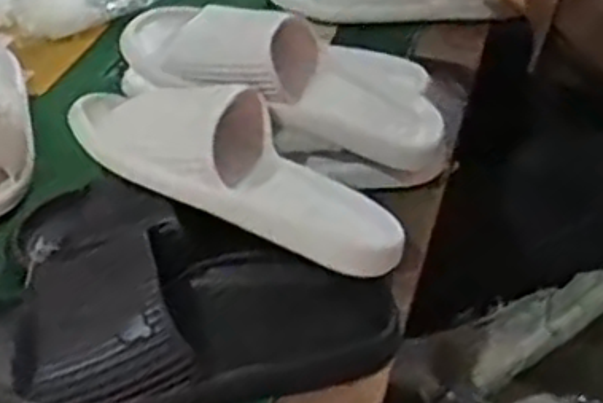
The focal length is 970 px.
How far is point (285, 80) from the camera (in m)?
0.772
